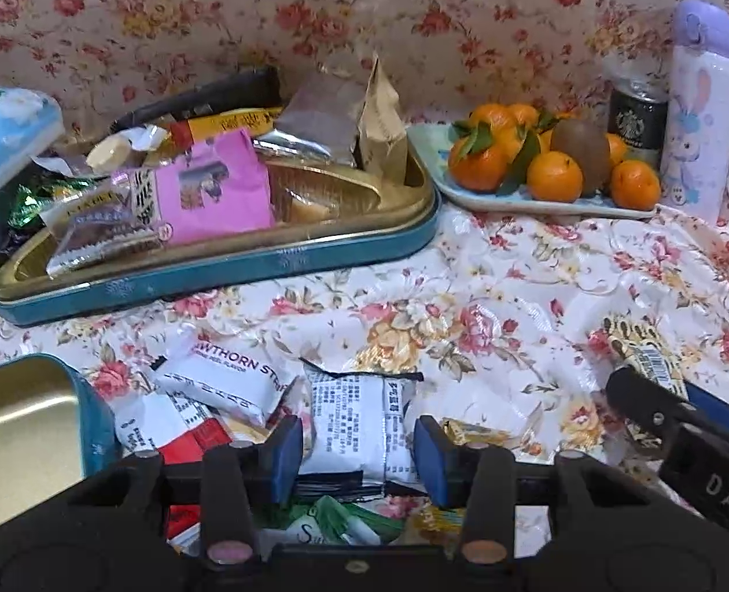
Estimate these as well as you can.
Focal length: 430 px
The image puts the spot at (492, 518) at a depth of 6.7 centimeters.
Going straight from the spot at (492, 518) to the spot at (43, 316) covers 26.3 centimeters.
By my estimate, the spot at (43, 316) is 21.0 centimeters from the camera.
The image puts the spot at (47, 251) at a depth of 21.4 centimeters.
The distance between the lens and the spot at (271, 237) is 22.2 centimeters.
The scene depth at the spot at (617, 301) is 22.1 centimeters.
